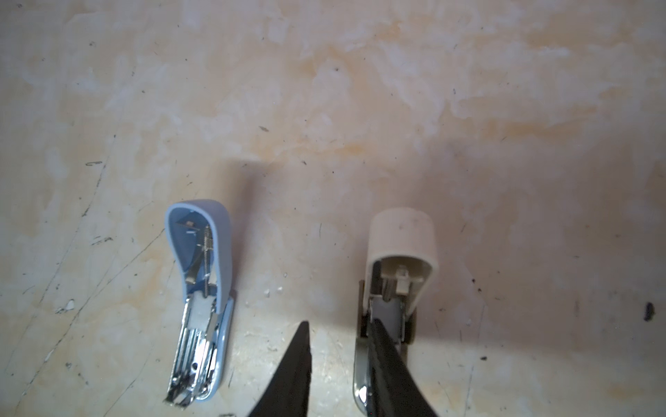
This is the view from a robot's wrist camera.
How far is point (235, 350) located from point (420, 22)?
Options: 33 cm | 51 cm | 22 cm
22 cm
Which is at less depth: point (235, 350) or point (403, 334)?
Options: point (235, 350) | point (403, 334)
point (403, 334)
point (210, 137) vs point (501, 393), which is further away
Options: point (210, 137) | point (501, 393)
point (210, 137)
